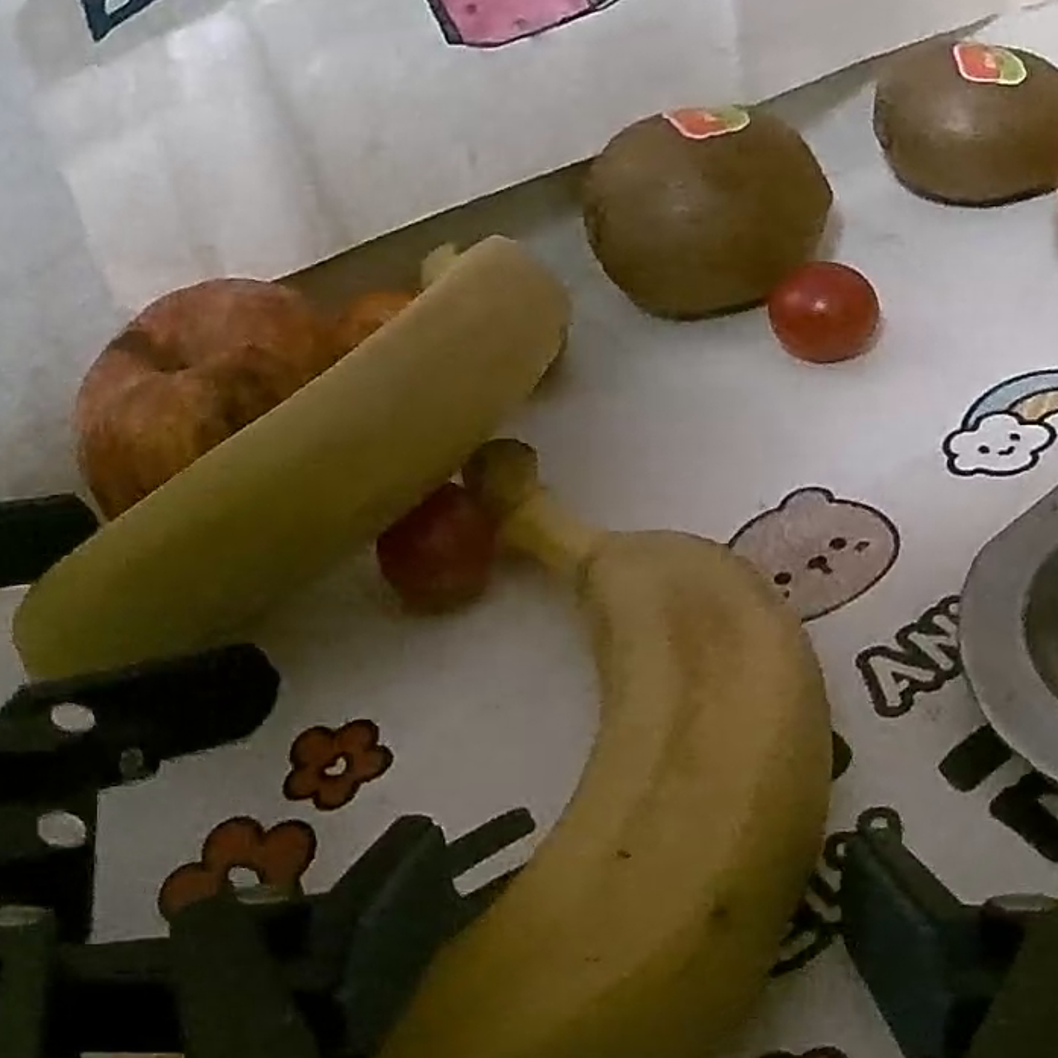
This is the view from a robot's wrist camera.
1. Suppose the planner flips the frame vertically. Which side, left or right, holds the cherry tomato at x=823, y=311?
right
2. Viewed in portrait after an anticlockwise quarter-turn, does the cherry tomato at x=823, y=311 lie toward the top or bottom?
top
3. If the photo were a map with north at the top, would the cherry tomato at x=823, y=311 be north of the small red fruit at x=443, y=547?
yes
